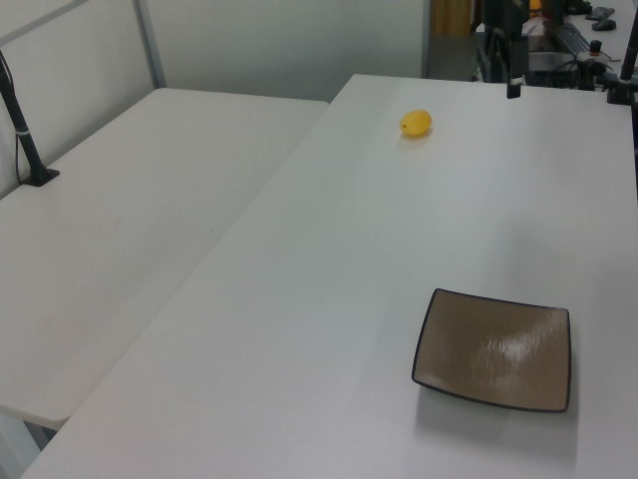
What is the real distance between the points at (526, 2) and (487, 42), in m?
0.12
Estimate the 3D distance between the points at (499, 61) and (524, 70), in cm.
11.7
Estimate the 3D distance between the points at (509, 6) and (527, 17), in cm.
4.2
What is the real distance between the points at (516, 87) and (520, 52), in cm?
6.0
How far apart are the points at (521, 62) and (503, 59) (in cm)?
2.9
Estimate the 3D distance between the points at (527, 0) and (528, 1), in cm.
0.5
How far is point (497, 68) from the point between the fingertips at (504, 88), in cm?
4.9
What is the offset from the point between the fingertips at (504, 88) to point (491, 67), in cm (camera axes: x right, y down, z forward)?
-1.6, -4.3, 2.3
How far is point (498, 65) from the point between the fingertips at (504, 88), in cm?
5.2
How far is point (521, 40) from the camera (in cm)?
95.8
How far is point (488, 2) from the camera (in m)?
0.97
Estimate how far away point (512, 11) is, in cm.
96.3
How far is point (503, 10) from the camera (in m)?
0.96
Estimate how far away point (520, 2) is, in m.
0.96
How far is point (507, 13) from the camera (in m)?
0.96
